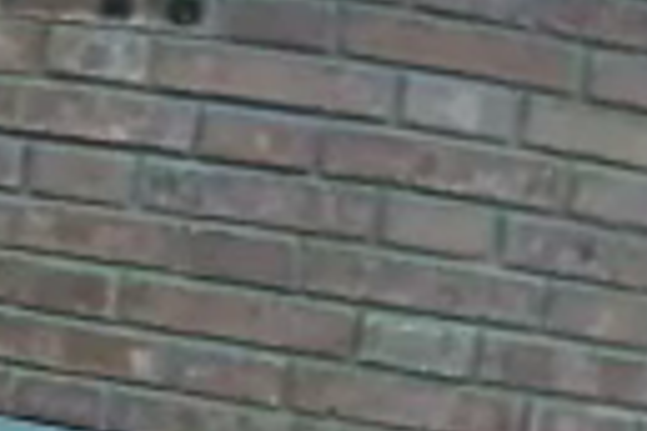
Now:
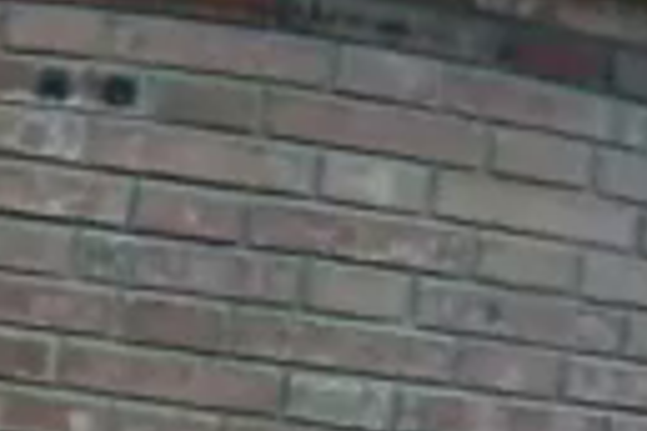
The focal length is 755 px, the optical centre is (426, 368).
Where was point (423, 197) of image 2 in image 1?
[513, 125]
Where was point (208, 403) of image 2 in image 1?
[275, 343]
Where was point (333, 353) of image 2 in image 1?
[411, 292]
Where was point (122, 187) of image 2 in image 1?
[188, 112]
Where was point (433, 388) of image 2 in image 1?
[519, 333]
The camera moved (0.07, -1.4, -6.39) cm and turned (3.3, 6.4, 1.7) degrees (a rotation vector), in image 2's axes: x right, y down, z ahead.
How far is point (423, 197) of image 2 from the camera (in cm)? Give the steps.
Same point in image 1: (513, 125)
Lens distortion: too large to triangulate
Estimated depth ≈ 78.8 cm
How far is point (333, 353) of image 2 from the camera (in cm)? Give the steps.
Same point in image 1: (411, 292)
Lens distortion: small
With the camera's turn undone = (411, 292) rotated by (-3.3, -6.4, -1.7) degrees = (325, 337)
Disparity in y = 337 − 353 = -16 px
Pixels from centre = 337 − 368 = -31 px
Depth = (focal length × move down − pixels from centre × move ahead) ÷ disparity = (755 × (-1.4) − (-31) × (-6.39)) ÷ (-16) = (-1057 − 198.09) ÷ (-16) = -1255.09 ÷ (-16) = 78.4 cm
